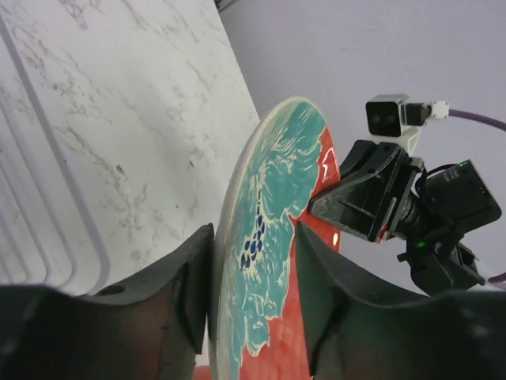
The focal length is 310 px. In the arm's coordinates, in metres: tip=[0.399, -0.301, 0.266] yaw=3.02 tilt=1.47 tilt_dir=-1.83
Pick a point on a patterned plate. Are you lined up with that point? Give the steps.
Patterned plate: at (287, 164)
Going straight down, the gripper lands at: (40, 293)
Gap right in the picture ≈ 0.047 m
Gap up in the picture ≈ 0.067 m
Picture right, in the arm's axes = (cos(yaw), sin(yaw)) = (cos(3.02), sin(3.02)) = (-0.993, 0.121)
Picture up, in the arm's axes = (-sin(yaw), cos(yaw)) = (-0.121, -0.993)
Move = gap right * picture right + gap up * picture up = 0.047 * (-0.993, 0.121) + 0.067 * (-0.121, -0.993) = (-0.055, -0.061) m
Target = tip + move = (0.399, -0.301) + (-0.055, -0.061) = (0.344, -0.362) m
Length of the move = sqrt((-0.055)^2 + (-0.061)^2) = 0.082 m
Lined up (within 0.02 m)? 0.082 >= 0.02, so no
